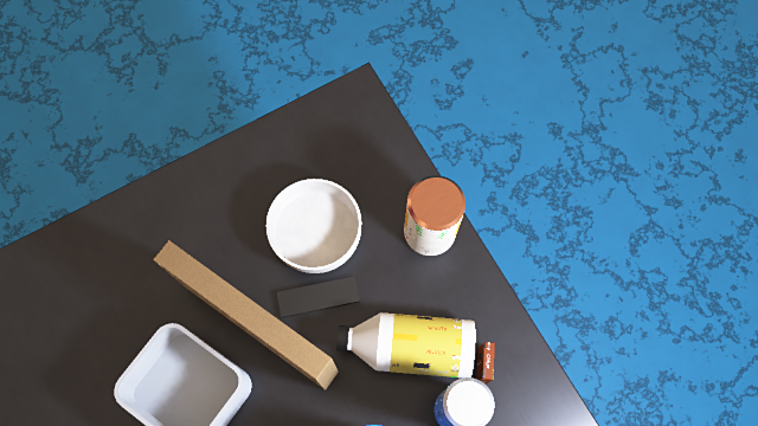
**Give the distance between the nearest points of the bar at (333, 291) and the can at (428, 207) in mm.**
80

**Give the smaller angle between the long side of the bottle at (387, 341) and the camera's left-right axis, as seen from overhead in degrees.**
5

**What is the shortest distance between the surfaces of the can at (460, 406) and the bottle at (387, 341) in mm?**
8

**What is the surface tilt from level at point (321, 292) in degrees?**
0

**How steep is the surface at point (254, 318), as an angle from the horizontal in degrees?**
0

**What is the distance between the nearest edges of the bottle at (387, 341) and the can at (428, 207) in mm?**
83

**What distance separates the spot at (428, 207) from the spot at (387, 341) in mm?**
159

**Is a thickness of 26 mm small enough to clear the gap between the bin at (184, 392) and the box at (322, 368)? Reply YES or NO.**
YES

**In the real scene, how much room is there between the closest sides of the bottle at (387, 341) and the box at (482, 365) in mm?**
12

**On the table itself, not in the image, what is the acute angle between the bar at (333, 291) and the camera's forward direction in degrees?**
78

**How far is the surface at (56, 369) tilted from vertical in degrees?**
90

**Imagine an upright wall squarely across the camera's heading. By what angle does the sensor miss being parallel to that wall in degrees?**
72

